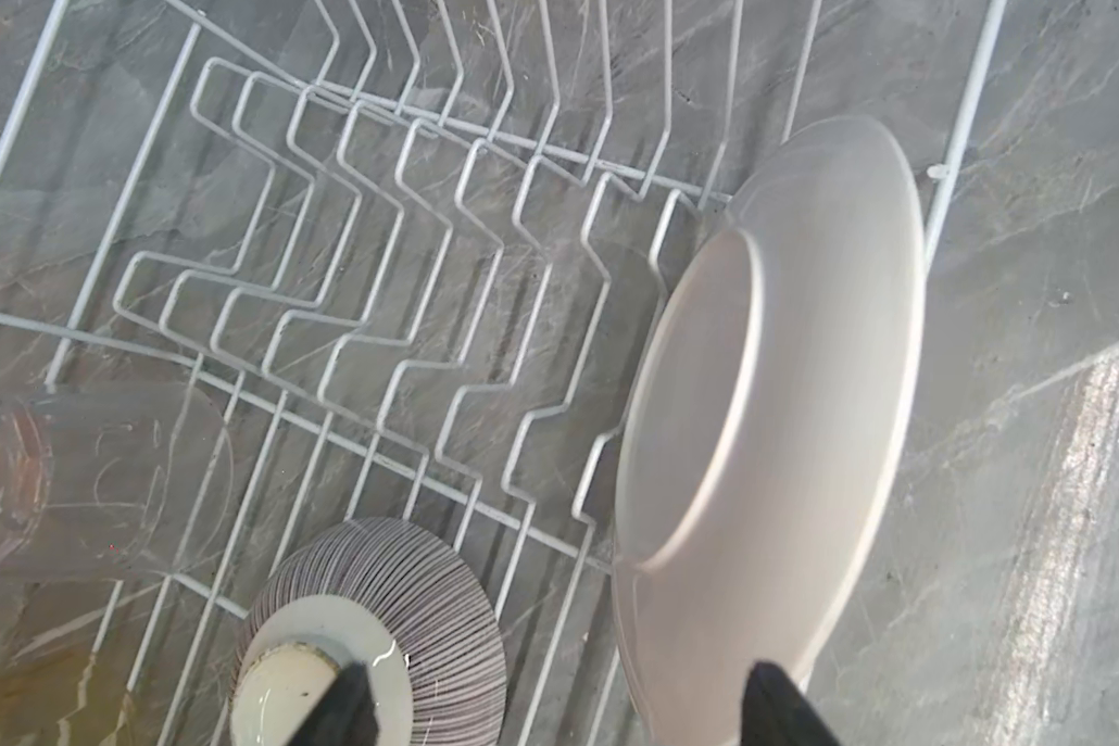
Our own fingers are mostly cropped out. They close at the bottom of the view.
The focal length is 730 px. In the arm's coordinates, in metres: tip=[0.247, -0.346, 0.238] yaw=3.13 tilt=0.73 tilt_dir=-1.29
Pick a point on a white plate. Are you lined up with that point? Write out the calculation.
White plate: at (770, 401)
Spot straight below the gripper: (654, 590)
Offset right in the image ≈ 0.032 m
Offset up in the image ≈ 0.043 m
Image right, in the arm's axes = (cos(yaw), sin(yaw)) = (cos(3.13), sin(3.13)) = (-1.000, 0.012)
Image up, in the arm's axes = (-sin(yaw), cos(yaw)) = (-0.012, -1.000)
Move = offset right · image right + offset up · image up = 0.032 · (-1.000, 0.012) + 0.043 · (-0.012, -1.000) = (-0.033, -0.043) m
New position = tip + move = (0.247, -0.346) + (-0.033, -0.043) = (0.214, -0.389) m
Length of the move = √((-0.033)² + (-0.043)²) = 0.054 m
Lined up (within 0.02 m)? 0.054 ≥ 0.02, so no
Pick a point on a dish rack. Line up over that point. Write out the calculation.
Dish rack: at (357, 184)
Spot straight below the gripper: (654, 590)
Offset right in the image ≈ -0.158 m
Offset up in the image ≈ 0.165 m
Image right, in the arm's axes = (cos(yaw), sin(yaw)) = (cos(3.13), sin(3.13)) = (-1.000, 0.012)
Image up, in the arm's axes = (-sin(yaw), cos(yaw)) = (-0.012, -1.000)
Move = offset right · image right + offset up · image up = -0.158 · (-1.000, 0.012) + 0.165 · (-0.012, -1.000) = (0.156, -0.167) m
New position = tip + move = (0.247, -0.346) + (0.156, -0.167) = (0.403, -0.513) m
Length of the move = √(0.156² + (-0.167)²) = 0.229 m
Already lined up (within 0.02 m)? 0.229 ≥ 0.02, so no
